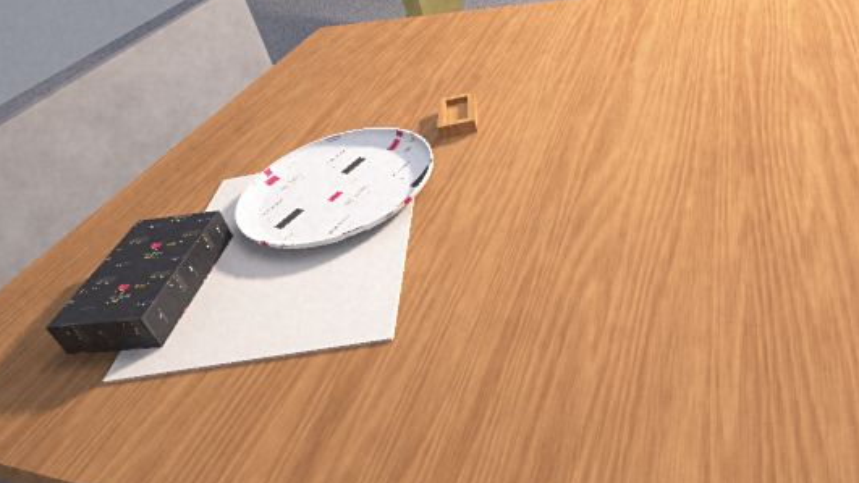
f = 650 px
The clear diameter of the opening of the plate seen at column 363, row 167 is 8.6 inches.
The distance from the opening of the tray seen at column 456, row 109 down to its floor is 0.3 inches.
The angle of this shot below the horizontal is 36°.
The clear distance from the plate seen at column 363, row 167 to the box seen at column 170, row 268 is 0.4 inches.
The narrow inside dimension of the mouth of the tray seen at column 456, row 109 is 1.1 inches.
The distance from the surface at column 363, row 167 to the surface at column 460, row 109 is 5.9 inches.
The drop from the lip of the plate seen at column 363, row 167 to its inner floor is 0.5 inches.
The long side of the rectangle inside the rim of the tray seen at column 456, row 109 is 2.4 inches.
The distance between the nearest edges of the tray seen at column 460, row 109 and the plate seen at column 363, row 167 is 1.1 inches.
